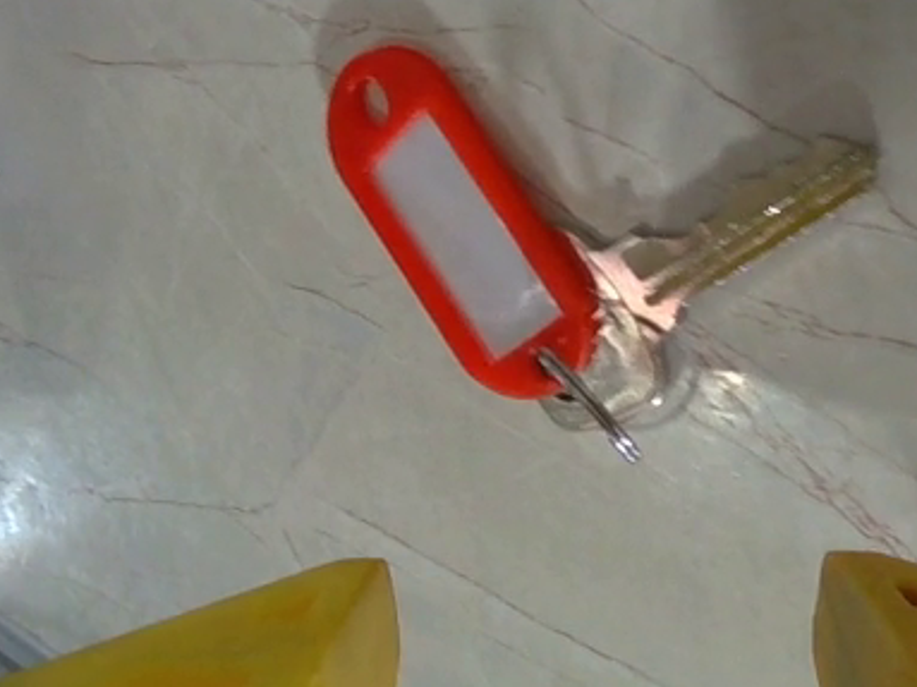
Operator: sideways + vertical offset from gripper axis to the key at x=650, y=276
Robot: Go 0.2 inches right and 0.9 inches up.
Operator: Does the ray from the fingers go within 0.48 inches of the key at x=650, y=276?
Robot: no
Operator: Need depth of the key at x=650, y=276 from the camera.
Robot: Somewhere near 4.3 inches.
